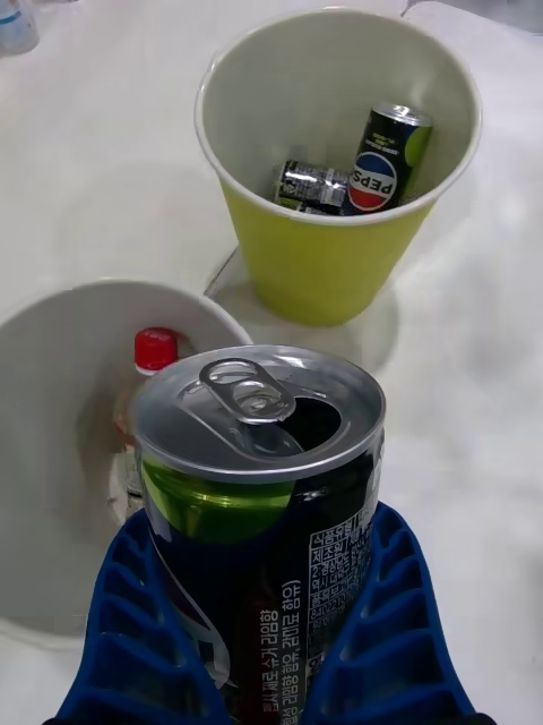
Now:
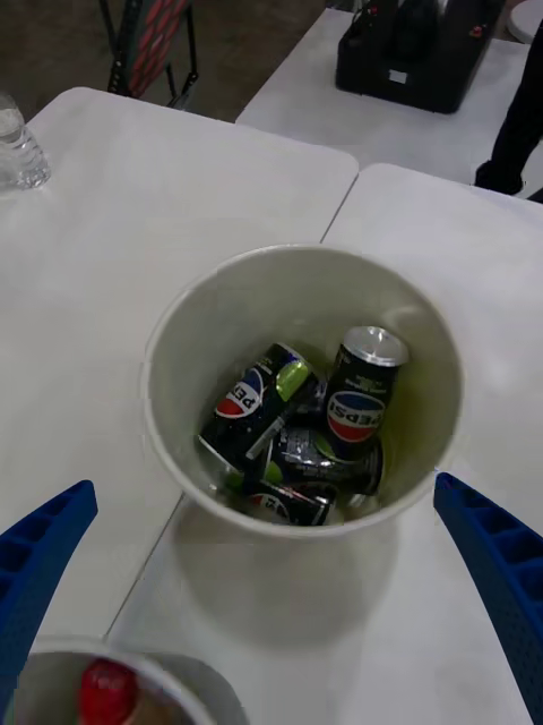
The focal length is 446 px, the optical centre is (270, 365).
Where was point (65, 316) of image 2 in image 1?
[107, 127]
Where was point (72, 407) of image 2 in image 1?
[114, 205]
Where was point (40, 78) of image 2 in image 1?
out of view
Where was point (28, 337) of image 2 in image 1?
[73, 142]
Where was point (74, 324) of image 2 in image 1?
[115, 134]
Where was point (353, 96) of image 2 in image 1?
out of view
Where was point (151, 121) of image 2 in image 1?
out of view
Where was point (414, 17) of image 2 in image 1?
out of view
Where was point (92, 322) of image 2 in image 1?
[132, 133]
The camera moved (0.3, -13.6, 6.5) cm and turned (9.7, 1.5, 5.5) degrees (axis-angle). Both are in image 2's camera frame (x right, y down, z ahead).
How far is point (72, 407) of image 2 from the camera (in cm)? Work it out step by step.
In image 1: (114, 205)
Lens distortion: small
Corrected for the turn = (114, 205) rotated by (-9.7, -1.5, -5.5) degrees = (97, 300)
Parallax in y = 300 − 407 = -107 px
Pixels from centre = 300 − 365 = -65 px
Depth = (focal length × move down − pixels from centre × move ahead) / parallax = (446 × (-13.6) − (-65) × 6.5) / (-107) = (-6065.6 − (-422.5)) / (-107) = -5643.1 / (-107) = 52.7 cm
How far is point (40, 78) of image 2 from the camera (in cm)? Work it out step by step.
In image 1: out of view, so can't triangulate
Depth ≈ 233.2 cm
